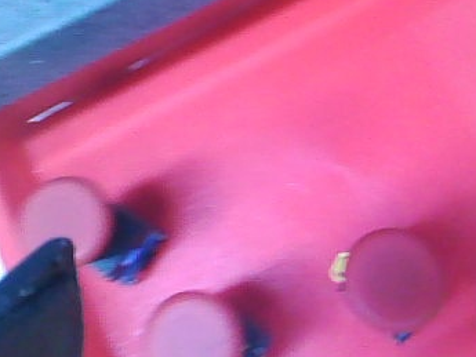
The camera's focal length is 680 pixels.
Side to side, the width of the dark red mushroom-head push button at x=388, y=273 is about 35 mm.
